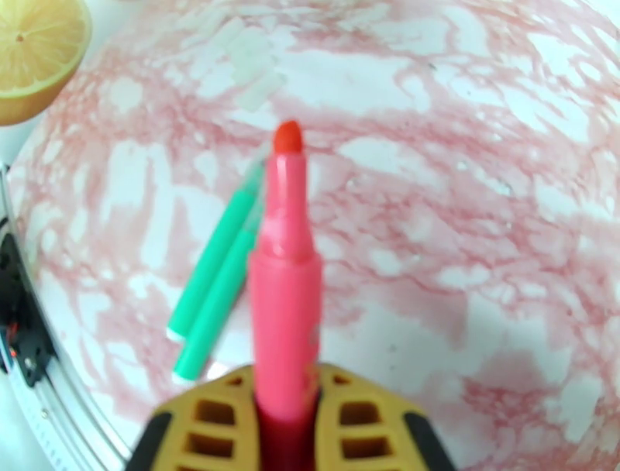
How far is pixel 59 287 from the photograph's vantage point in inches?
8.98

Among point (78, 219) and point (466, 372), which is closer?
point (466, 372)

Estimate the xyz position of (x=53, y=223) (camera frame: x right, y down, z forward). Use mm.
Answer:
(-242, -1, 259)

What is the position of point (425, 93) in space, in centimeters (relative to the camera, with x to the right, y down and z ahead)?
(9.1, -9.0, 19.7)

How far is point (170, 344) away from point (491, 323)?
187 millimetres

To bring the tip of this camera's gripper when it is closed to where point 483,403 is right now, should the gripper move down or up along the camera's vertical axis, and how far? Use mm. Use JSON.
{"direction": "down", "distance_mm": 45}

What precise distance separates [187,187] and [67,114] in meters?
0.278

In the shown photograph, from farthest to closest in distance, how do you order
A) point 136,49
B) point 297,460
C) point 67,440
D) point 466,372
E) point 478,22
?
1. point 136,49
2. point 478,22
3. point 67,440
4. point 466,372
5. point 297,460

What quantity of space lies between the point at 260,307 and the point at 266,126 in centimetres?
17.6

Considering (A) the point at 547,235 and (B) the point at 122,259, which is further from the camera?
(B) the point at 122,259

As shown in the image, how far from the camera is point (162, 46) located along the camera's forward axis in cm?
31.0

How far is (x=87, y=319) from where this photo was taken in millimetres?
207

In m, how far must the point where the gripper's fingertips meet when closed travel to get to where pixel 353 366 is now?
0.072

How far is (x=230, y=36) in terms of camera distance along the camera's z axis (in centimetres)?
27.7

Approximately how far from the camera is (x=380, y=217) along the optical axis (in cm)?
17.6

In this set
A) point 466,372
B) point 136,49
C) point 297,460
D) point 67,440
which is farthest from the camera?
point 136,49

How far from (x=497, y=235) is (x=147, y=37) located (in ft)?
1.418

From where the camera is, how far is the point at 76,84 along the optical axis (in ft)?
1.181

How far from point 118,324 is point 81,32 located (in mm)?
496

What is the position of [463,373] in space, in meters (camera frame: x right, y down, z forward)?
(0.087, 0.076, 0.134)

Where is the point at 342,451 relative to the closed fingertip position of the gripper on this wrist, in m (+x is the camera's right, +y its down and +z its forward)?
(0.008, -0.002, -0.036)

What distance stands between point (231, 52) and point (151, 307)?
0.748 feet

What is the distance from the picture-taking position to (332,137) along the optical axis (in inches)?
7.95

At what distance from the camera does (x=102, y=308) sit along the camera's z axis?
206 millimetres

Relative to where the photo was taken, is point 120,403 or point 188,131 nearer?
point 120,403

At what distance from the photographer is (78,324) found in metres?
0.208

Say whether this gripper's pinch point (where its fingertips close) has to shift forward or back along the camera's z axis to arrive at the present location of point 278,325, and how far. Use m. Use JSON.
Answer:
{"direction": "back", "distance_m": 0.026}
